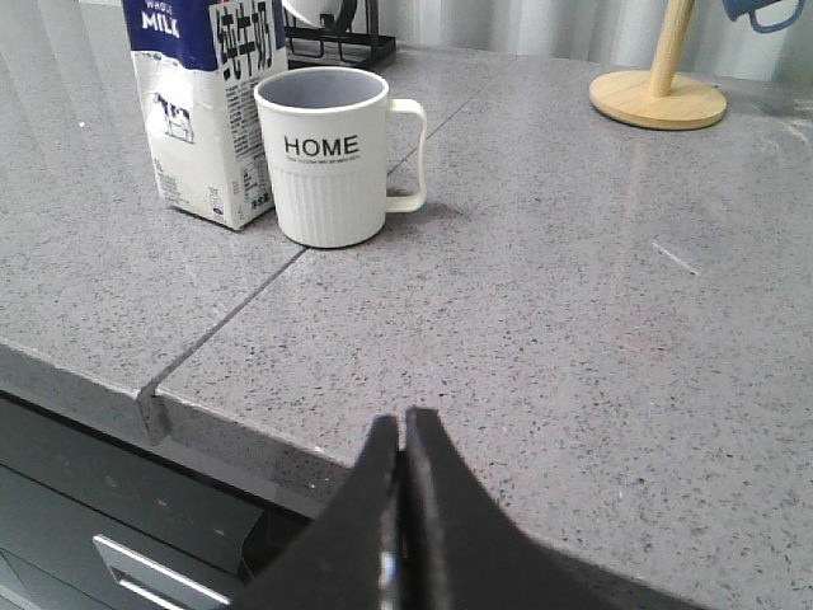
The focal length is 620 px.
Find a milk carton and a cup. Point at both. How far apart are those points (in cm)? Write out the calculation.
Milk carton: at (201, 51), depth ≈ 36.0 cm
Cup: at (323, 115), depth ≈ 35.7 cm
Difference in the image plane ≈ 7.9 cm
Depth difference = 36.0 − 35.7 = 0.3 cm
Total distance = √(difference in the image plane² + depth difference²) = √(7.9² + 0.3²) = 7.9 cm
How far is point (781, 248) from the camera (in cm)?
41.2
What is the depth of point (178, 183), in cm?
43.4
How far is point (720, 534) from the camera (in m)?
0.249
